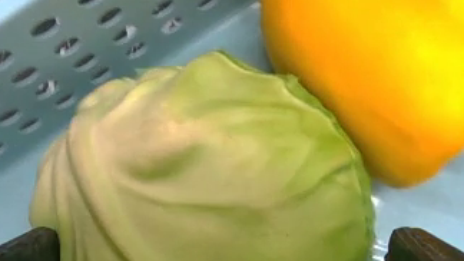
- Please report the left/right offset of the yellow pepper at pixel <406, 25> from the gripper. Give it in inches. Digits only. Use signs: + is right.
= +1.9
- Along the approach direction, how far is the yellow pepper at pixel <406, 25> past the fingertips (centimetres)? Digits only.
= 4.1
